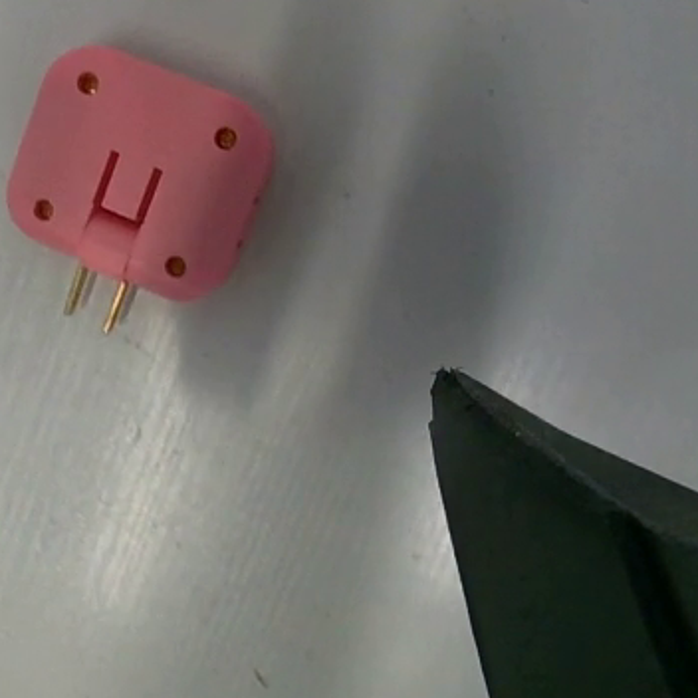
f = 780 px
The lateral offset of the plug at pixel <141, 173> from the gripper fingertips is 0.020 m left.
